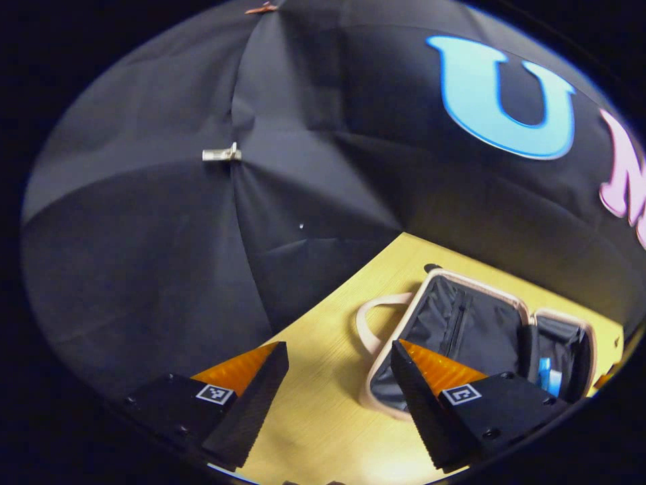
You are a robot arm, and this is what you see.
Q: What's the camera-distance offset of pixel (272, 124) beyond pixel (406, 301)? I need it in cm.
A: Approx. 12.6 centimeters
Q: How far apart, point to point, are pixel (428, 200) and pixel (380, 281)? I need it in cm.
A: Approx. 26.7 centimeters
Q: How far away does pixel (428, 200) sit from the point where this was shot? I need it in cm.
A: Approx. 49.0 centimeters
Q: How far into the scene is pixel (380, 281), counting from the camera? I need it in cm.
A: Approx. 43.6 centimeters
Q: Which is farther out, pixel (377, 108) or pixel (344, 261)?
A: Pixel (344, 261)
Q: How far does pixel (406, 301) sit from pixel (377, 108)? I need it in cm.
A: Approx. 47.8 centimeters
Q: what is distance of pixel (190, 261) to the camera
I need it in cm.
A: Approx. 44.7 centimeters
